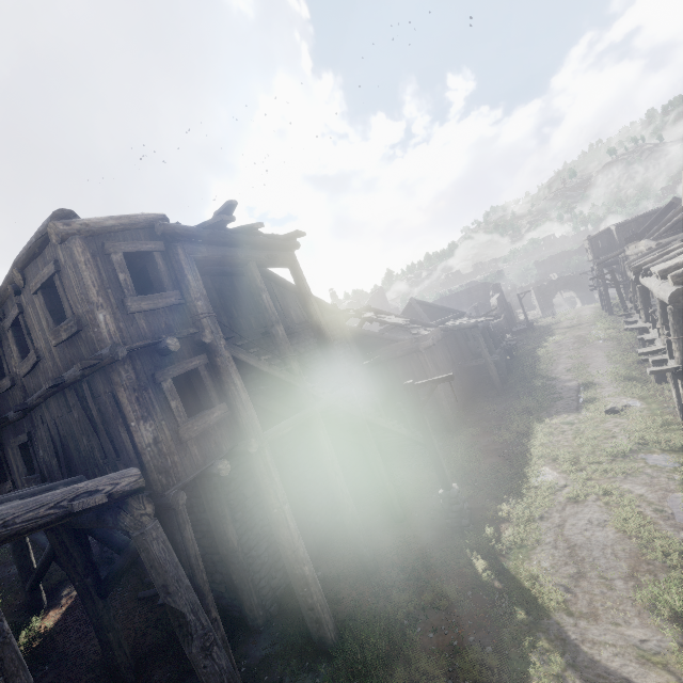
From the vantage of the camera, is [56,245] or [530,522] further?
[530,522]

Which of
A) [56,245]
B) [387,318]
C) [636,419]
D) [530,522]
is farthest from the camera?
[387,318]

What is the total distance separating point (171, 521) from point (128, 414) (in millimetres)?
2101

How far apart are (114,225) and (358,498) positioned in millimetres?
12400

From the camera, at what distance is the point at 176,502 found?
19.9 feet

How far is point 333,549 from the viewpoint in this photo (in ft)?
37.4

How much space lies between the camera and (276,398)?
11.3 m

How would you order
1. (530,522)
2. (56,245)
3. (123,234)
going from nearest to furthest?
1. (56,245)
2. (123,234)
3. (530,522)

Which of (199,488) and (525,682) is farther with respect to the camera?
(199,488)

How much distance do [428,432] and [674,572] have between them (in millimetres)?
5729

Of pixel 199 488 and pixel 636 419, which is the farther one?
pixel 636 419

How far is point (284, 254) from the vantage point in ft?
37.8

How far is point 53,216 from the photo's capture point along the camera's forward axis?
6539mm

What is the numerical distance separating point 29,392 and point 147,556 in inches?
243

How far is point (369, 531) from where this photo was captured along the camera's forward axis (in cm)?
1189

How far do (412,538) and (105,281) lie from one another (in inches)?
437

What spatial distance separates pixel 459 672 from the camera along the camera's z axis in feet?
21.0

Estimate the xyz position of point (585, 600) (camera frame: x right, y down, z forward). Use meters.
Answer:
(4.86, 5.16, 6.81)

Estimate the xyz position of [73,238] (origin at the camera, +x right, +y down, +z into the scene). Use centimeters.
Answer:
(-511, -196, 650)

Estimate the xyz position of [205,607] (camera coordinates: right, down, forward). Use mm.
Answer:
(-2445, 4785, 6137)

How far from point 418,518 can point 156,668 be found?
8.28m

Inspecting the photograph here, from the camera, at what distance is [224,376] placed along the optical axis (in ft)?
26.5

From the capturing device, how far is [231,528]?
9.17 metres
